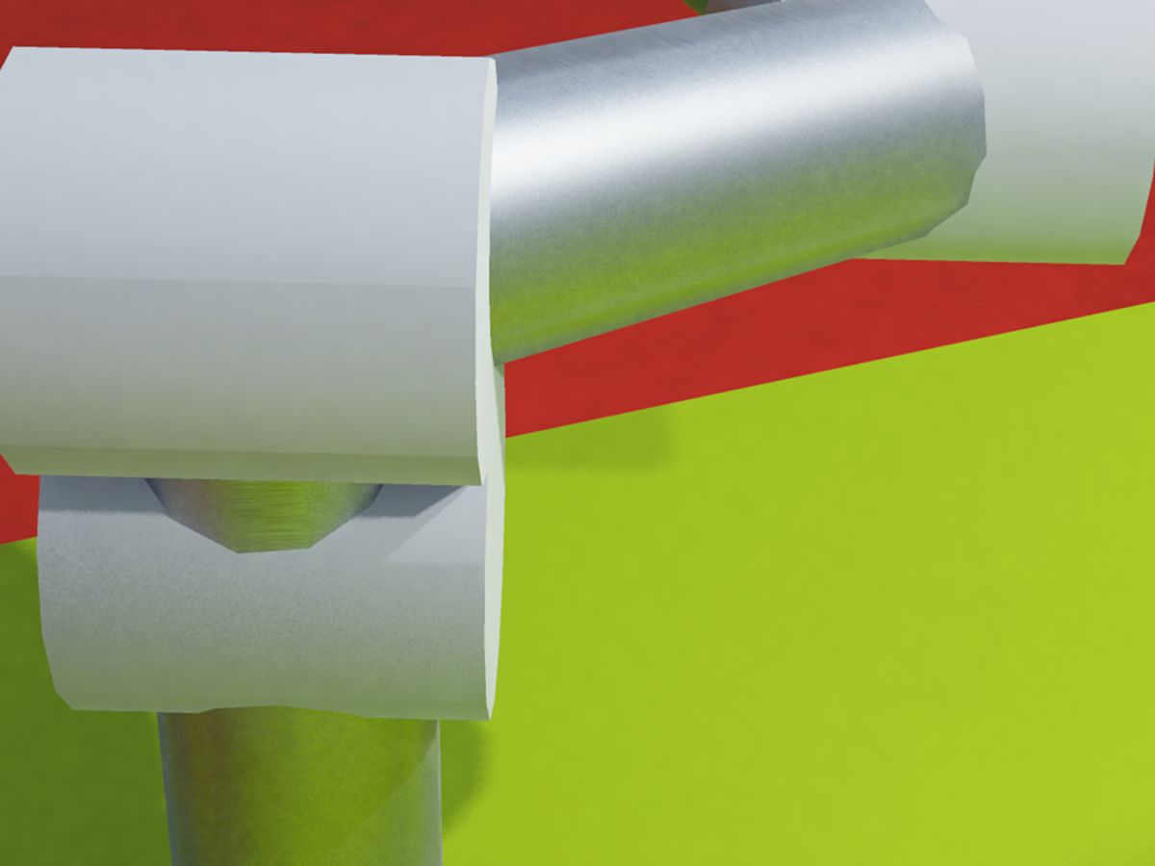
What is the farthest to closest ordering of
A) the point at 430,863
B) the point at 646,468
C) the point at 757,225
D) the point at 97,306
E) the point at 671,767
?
the point at 646,468 → the point at 671,767 → the point at 430,863 → the point at 757,225 → the point at 97,306

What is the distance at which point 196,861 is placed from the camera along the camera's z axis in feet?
2.102

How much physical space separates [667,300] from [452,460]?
10.6cm

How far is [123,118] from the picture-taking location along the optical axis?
511 mm

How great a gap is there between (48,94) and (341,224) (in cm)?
7.0

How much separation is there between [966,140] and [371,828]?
24.5 cm

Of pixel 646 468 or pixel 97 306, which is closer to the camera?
pixel 97 306

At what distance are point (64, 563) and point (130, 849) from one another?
0.834 feet

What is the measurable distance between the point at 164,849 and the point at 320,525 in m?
0.272

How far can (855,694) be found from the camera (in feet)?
2.856

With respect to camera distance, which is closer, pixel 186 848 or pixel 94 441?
pixel 94 441

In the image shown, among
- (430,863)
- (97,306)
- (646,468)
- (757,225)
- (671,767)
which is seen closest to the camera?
(97,306)

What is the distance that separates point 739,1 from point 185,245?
27.6 centimetres

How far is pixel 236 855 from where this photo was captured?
24.74 inches

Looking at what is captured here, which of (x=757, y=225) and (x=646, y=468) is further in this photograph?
(x=646, y=468)

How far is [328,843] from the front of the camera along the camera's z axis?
0.625 m

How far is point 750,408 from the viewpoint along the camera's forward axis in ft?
3.388

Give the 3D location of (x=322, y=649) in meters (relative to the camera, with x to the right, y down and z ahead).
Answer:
(-0.060, 0.051, 0.575)

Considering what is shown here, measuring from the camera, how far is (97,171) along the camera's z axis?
0.504m

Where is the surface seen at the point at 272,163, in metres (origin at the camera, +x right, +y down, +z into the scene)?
(-0.063, -0.056, 0.505)

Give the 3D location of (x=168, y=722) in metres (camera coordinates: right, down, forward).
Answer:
(-0.104, 0.074, 0.624)

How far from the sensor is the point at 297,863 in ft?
2.054

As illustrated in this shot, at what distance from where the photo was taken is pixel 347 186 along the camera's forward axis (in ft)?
1.649
